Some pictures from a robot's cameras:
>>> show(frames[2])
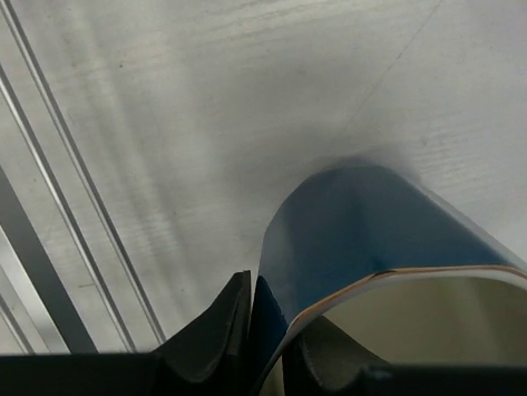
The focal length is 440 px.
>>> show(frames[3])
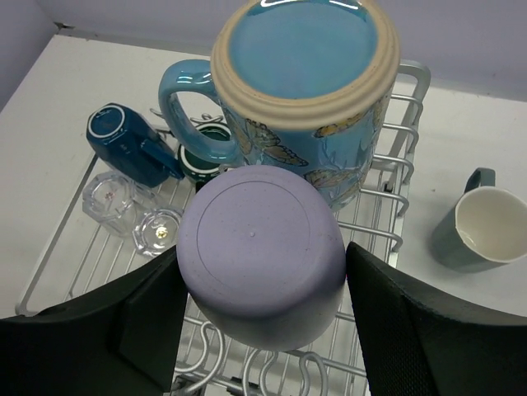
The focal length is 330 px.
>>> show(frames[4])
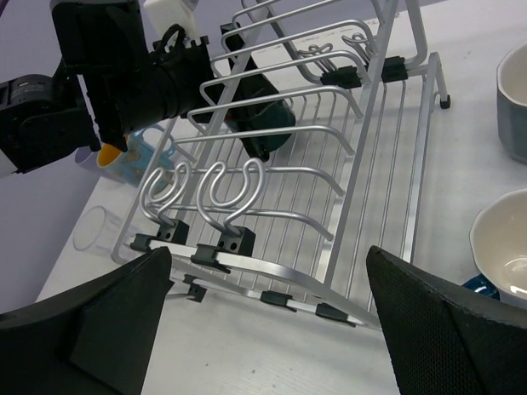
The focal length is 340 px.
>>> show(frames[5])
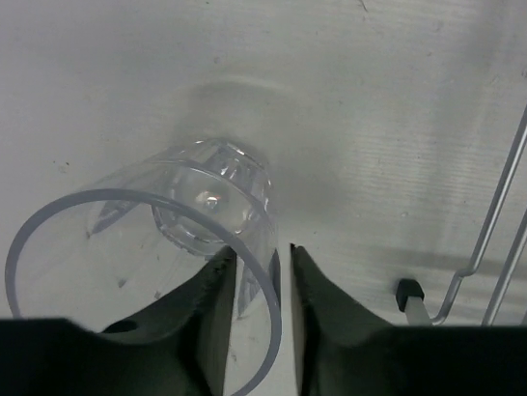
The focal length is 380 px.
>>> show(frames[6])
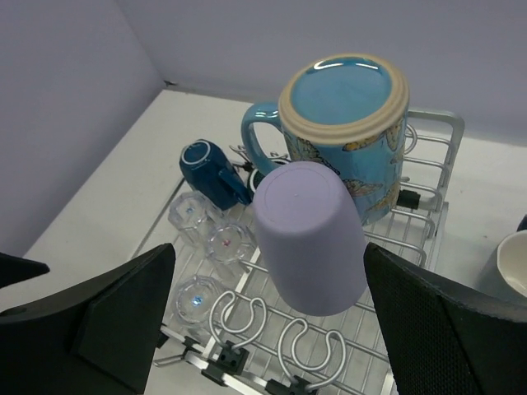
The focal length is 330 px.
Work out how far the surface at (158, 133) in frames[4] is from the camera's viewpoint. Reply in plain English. Along the camera's viewing axis, the surface at (158, 133) in frames[4] is 0.771 m out.
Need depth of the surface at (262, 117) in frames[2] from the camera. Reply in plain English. The distance from the camera to the surface at (262, 117) in frames[2] is 0.191 m.
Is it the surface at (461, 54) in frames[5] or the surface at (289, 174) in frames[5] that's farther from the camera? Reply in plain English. Comparing how far the surface at (461, 54) in frames[5] and the surface at (289, 174) in frames[5] are from the camera, the farther is the surface at (289, 174) in frames[5].
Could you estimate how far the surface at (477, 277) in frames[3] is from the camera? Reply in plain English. Seen from the camera, the surface at (477, 277) in frames[3] lies at a depth of 0.418 m.
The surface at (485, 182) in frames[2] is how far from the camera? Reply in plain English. In camera coordinates, the surface at (485, 182) in frames[2] has a depth of 0.191 m.
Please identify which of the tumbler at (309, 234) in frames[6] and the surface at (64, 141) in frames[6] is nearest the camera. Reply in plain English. Of the tumbler at (309, 234) in frames[6] and the surface at (64, 141) in frames[6], the lower depth value goes to the tumbler at (309, 234) in frames[6].
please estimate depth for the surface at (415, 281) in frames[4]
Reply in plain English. The distance between the lens and the surface at (415, 281) in frames[4] is 0.096 m.
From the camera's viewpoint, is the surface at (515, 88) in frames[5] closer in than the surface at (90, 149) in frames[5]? yes
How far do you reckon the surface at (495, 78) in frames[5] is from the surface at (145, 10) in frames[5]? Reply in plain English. The actual distance between the surface at (495, 78) in frames[5] and the surface at (145, 10) in frames[5] is close to 0.148 m.
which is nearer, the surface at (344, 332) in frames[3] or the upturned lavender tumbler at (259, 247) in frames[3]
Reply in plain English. In the depth comparison of the surface at (344, 332) in frames[3] and the upturned lavender tumbler at (259, 247) in frames[3], the closer one is the upturned lavender tumbler at (259, 247) in frames[3].
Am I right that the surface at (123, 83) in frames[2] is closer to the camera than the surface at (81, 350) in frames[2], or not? yes
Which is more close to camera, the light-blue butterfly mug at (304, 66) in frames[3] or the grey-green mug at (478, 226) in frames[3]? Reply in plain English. Between the light-blue butterfly mug at (304, 66) in frames[3] and the grey-green mug at (478, 226) in frames[3], the one closer to the camera is the light-blue butterfly mug.
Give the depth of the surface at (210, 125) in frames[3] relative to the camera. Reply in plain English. The depth at the surface at (210, 125) in frames[3] is 0.399 m.
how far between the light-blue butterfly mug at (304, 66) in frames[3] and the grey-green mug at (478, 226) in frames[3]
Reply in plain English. The real-world distance between the light-blue butterfly mug at (304, 66) in frames[3] and the grey-green mug at (478, 226) in frames[3] is approximately 0.364 m.
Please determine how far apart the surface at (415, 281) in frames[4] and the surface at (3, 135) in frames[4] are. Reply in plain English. The 3D distance between the surface at (415, 281) in frames[4] and the surface at (3, 135) in frames[4] comes to 0.308 m.
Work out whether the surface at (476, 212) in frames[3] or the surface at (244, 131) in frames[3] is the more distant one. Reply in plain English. Depth comparison of the surface at (476, 212) in frames[3] and the surface at (244, 131) in frames[3]: the farther is the surface at (476, 212) in frames[3].
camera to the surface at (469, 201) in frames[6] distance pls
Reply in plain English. From where the picture was taken, the surface at (469, 201) in frames[6] is about 0.512 m away.
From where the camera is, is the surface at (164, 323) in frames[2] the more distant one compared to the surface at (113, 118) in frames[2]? yes
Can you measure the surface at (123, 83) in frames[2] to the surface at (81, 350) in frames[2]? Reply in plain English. Taking depth into account, the surface at (123, 83) in frames[2] and the surface at (81, 350) in frames[2] are 0.152 m apart.
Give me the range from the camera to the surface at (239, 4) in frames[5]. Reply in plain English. From where the picture was taken, the surface at (239, 4) in frames[5] is about 0.155 m away.
